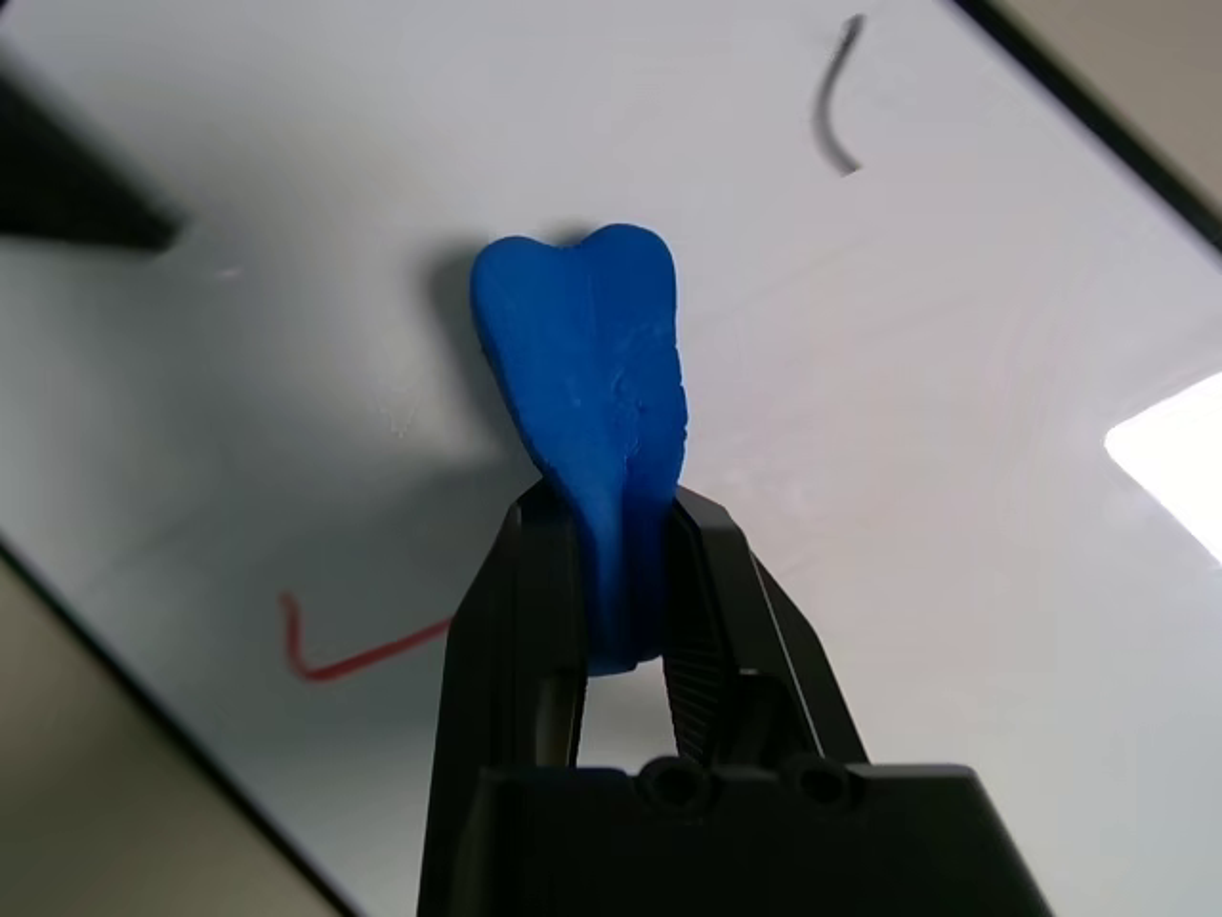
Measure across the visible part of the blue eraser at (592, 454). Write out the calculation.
Actual span ≈ 7.5 cm
Endpoints: (568, 248), (618, 671)
Span in the image = sqrt((618 - 568)^2 + (671 - 248)^2) = 426 px
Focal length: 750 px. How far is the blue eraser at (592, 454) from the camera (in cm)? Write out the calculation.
Depth = focal length * actual span / span in the image = 750 * 7.5 / 426 = 13.2 cm
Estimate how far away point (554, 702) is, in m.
0.09
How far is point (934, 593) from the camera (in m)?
0.18
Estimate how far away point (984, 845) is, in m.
0.06
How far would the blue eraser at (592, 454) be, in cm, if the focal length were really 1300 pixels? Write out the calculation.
Depth = focal length * actual span / span in the image = 1300 * 7.5 / 426 = 22.9 cm
